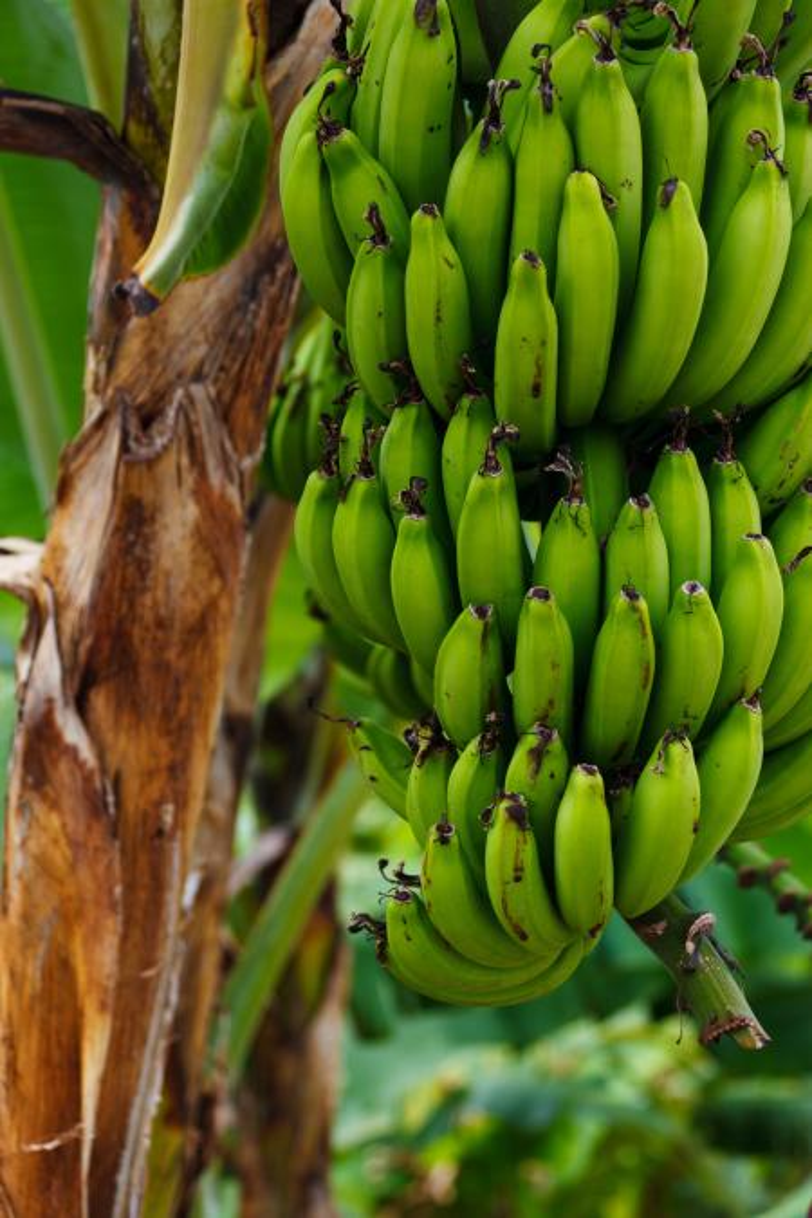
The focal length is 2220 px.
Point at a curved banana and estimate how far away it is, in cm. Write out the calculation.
Pixel: (583, 296)
Endpoints: (580, 426), (589, 174)
Size in the image = sqrt((589 - 580)^2 + (426 - 174)^2) = 252 px
Real size ≈ 14.4 cm
Distance = focal length * real size / size in the image = 2220 * 14.4 / 252 = 126.9 cm
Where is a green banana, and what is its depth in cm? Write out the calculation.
Pixel: (612, 154)
Endpoints: (598, 35), (623, 316)
Size in the image = sqrt((623 - 598)^2 + (316 - 35)^2) = 282 px
Real size ≈ 16.0 cm
Distance = focal length * real size / size in the image = 2220 * 16.0 / 282 = 126.0 cm
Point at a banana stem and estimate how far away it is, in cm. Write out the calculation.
Pixel: (701, 973)
Endpoints: (655, 906), (751, 1049)
Size in the image = sqrt((751 - 655)^2 + (1049 - 906)^2) = 172 px
Real size ≈ 9.5 cm
Distance = focal length * real size / size in the image = 2220 * 9.5 / 172 = 122.6 cm
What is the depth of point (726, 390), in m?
1.354
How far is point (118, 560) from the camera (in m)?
1.571
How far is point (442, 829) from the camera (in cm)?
123.8
